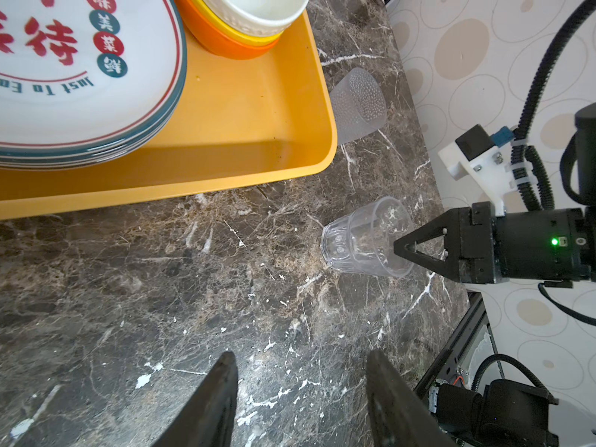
right shift needed to reach the orange bowl seen at (219, 44)?
A: No
B: Yes
Answer: A
What is the remaining forward travel for the fingers to reach the orange bowl seen at (219, 44)?
A: 21.4 cm
B: 10.3 cm
Answer: A
